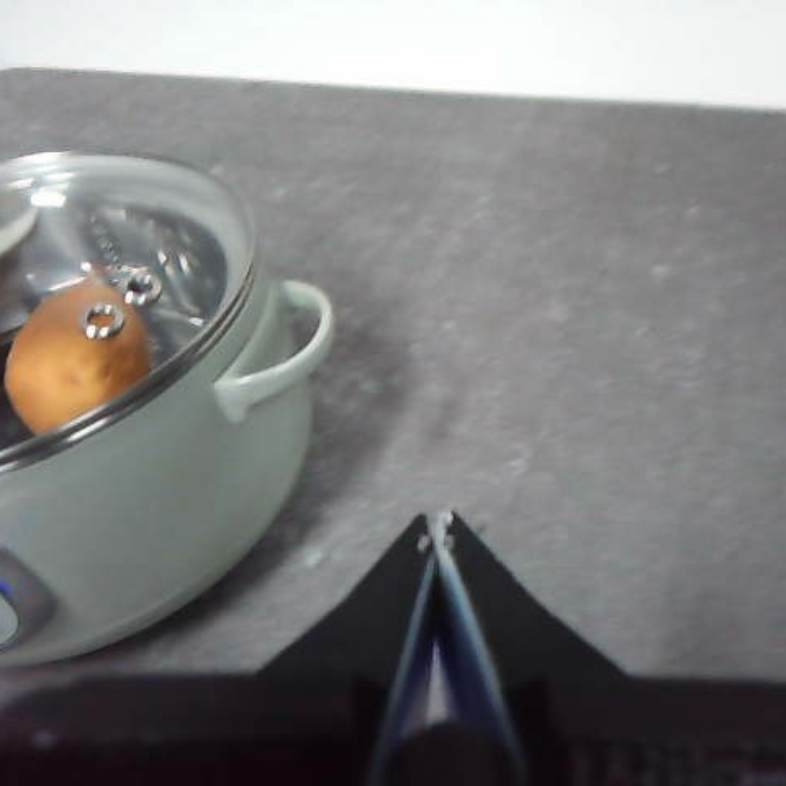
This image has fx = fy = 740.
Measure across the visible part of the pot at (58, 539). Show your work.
True span: about 24.6 cm
Edges: (116, 158), (116, 639)
Span in pixels = 639 - 158 = 481 px
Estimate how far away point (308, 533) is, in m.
0.39
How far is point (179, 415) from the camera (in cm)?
28.4
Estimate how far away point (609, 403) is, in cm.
43.5
